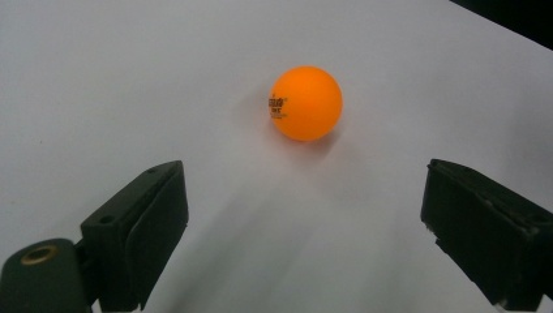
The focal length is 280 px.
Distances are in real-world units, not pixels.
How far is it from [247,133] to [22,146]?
0.108 m

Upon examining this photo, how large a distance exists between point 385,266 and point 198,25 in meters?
0.197

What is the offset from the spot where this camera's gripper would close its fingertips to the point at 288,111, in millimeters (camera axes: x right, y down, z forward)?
(-4, -29, 27)

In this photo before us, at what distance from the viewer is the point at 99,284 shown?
6.0cm

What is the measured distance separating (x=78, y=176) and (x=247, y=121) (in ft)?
0.289

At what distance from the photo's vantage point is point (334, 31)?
0.234m

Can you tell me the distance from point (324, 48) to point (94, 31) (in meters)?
0.159

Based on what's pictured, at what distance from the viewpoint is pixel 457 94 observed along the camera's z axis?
21.9 cm

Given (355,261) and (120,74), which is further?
(120,74)

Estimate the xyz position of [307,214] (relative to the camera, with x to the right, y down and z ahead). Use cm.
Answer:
(1.6, 2.9, 14.1)

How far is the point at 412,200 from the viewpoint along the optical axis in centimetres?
15.8

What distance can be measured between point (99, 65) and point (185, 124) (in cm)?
6.8

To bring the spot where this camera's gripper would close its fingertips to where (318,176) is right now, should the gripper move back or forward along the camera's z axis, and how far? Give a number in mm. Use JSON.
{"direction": "forward", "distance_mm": 42}

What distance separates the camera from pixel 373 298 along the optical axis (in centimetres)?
12.6

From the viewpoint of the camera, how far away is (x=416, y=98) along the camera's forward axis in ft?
0.679

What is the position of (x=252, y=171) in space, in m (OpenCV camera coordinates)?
(-0.012, 0.008, 0.149)

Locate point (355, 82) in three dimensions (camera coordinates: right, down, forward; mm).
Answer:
(58, -53, 203)

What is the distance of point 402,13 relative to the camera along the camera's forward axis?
27.2cm

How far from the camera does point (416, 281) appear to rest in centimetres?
13.3

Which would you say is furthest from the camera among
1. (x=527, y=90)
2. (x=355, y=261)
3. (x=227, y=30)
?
(x=527, y=90)

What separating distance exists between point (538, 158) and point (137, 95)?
26.8cm

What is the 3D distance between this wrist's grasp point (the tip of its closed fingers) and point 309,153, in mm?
51

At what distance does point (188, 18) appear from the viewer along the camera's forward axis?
20.7 cm

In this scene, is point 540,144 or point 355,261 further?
point 540,144

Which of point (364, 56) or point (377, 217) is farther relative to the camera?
point (364, 56)

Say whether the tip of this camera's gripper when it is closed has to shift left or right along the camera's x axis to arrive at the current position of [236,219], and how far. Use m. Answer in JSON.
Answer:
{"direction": "left", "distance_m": 0.029}

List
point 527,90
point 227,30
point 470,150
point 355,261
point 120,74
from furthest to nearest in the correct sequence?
1. point 527,90
2. point 227,30
3. point 470,150
4. point 120,74
5. point 355,261
